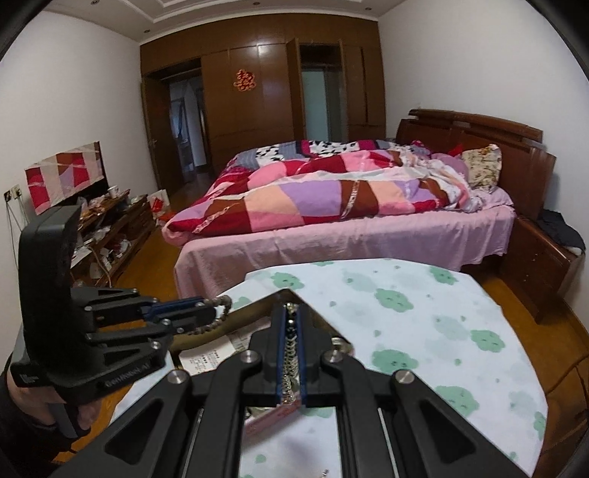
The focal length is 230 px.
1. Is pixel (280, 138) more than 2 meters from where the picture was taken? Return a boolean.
true
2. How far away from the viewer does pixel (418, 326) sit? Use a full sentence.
The distance between the lens and pixel (418, 326) is 0.30 meters.
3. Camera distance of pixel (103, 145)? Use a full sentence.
Pixel (103, 145) has a depth from the camera of 1.66 meters.
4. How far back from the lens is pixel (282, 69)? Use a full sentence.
The distance between the camera and pixel (282, 69) comes out to 2.62 meters.
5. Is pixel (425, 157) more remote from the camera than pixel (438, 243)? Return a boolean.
true
